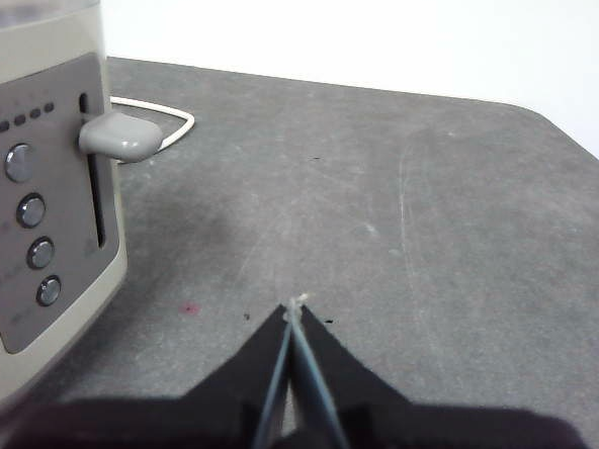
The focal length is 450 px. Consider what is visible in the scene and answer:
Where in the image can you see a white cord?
[175,112]

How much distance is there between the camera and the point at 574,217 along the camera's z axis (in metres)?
0.45

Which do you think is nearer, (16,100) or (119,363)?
(16,100)

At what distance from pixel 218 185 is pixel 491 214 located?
0.26 meters

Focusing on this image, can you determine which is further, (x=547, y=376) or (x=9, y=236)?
(x=547, y=376)

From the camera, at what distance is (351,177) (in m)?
0.46

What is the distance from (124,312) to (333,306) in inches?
5.16

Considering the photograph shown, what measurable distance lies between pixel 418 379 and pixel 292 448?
0.649 ft

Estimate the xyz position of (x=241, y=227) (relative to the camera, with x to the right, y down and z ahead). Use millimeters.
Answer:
(-47, 2, 368)

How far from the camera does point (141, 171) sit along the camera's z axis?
422mm

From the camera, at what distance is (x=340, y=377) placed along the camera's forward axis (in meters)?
0.09

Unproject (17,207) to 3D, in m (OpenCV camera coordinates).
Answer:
(-0.106, -0.006, 0.172)

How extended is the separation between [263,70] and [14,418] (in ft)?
1.99

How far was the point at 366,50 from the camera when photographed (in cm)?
69.9

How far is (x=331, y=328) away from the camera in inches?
11.32

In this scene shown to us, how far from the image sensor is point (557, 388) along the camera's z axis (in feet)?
0.88

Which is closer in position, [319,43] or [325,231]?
[325,231]

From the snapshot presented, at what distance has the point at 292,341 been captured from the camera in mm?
110
